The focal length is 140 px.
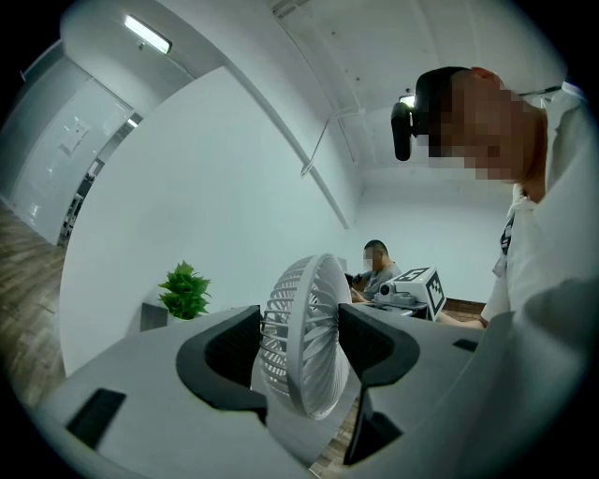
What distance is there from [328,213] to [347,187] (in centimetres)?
62.7

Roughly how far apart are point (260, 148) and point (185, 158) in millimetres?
493

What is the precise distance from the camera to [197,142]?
1.807 feet

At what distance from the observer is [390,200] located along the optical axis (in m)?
2.138

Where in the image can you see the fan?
(303, 341)

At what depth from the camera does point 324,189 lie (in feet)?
4.893

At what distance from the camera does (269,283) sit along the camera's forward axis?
1040 millimetres

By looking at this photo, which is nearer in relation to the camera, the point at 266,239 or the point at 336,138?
the point at 266,239

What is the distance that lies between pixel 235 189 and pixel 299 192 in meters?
0.595

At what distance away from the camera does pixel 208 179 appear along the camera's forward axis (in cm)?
63.4

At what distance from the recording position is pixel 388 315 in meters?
0.062

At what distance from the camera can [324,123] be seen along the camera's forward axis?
135.3 cm

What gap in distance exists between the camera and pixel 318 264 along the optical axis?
0.317 feet

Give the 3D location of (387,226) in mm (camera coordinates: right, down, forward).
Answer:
(1393, -185, 2011)

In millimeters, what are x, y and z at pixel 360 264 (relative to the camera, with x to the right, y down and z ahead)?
(927, 385, 1988)

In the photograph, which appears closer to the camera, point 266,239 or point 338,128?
point 266,239

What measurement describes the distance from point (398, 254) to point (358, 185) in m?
1.330

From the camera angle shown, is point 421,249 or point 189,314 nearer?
point 189,314
